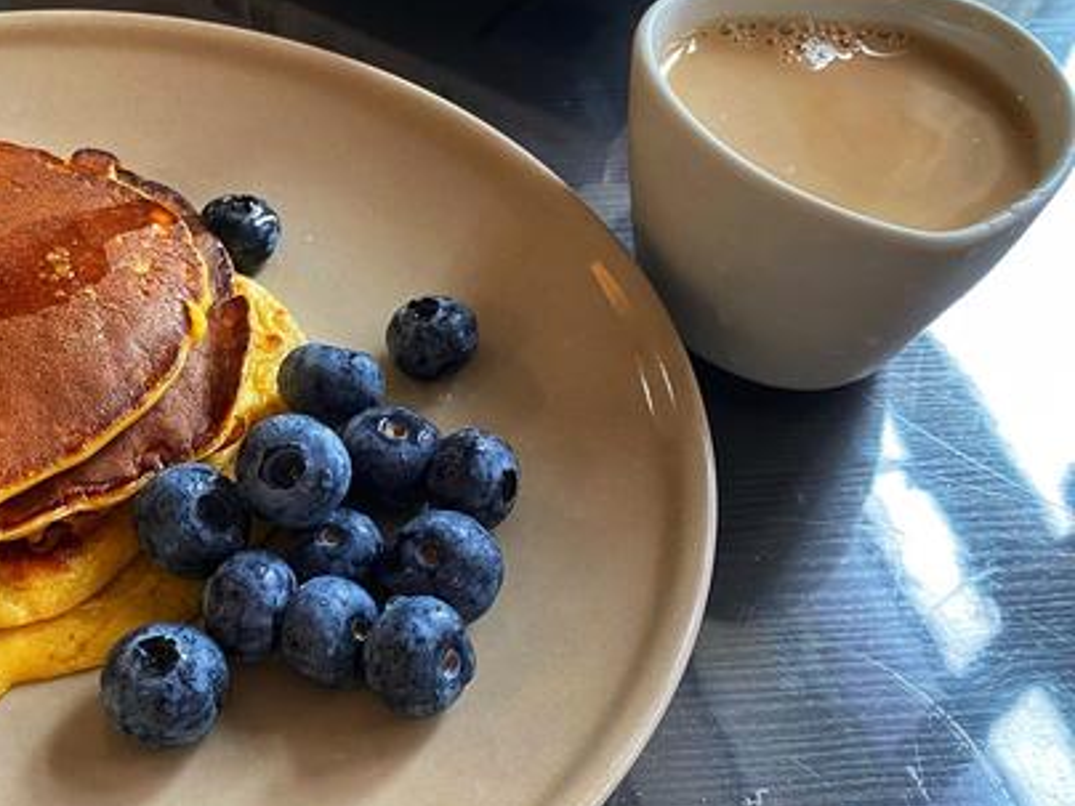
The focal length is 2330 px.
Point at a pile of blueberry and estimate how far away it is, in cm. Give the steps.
Location: (328, 543)
Edges: (131, 735), (477, 336)
Size in pixels = √((477 − 131)² + (735 − 336)²) = 528 px
Real size ≈ 8.8 cm
Distance = focal length × real size ÷ size in pixels = 2330 × 8.8 ÷ 528 = 38.8 cm
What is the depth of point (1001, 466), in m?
0.44
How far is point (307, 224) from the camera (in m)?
0.46
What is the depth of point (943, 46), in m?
0.44
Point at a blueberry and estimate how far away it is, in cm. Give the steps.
Location: (163, 684)
Edges: (99, 695), (227, 676)
Size in pixels = √((227 − 99)² + (695 − 676)²) = 129 px
Real size ≈ 2.0 cm
Distance = focal length × real size ÷ size in pixels = 2330 × 2.0 ÷ 129 = 36.1 cm
